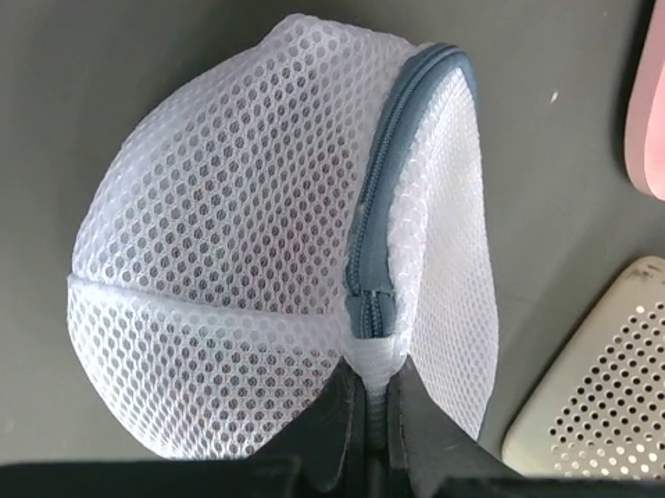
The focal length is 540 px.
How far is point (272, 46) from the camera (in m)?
0.152
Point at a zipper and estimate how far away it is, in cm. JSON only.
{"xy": [429, 57], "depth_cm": 14.5}
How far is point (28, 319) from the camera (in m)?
0.188
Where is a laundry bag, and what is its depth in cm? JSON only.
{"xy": [281, 228], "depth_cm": 15.3}
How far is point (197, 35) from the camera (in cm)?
17.7
